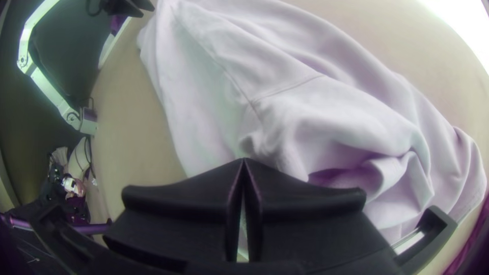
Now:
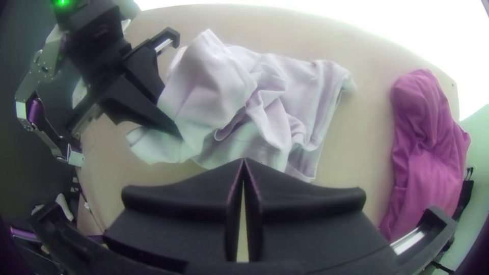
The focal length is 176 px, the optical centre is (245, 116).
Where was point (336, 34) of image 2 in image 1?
[474, 79]
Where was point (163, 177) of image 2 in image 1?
hidden
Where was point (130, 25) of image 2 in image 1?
out of view
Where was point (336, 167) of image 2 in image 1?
out of view
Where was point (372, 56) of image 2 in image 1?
out of view
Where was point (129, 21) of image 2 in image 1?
out of view
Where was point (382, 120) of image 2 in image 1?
out of view
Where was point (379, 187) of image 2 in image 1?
out of view
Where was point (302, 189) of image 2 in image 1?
on the gripper
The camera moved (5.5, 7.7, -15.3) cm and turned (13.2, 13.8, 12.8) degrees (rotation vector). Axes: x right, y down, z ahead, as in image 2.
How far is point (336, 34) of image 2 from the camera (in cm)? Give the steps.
In image 1: (474, 79)
Lens distortion: too large to triangulate
Estimated depth ≈ 27.7 cm
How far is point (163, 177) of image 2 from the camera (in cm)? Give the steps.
In image 1: hidden, so can't triangulate
Estimated depth ≈ 28.6 cm
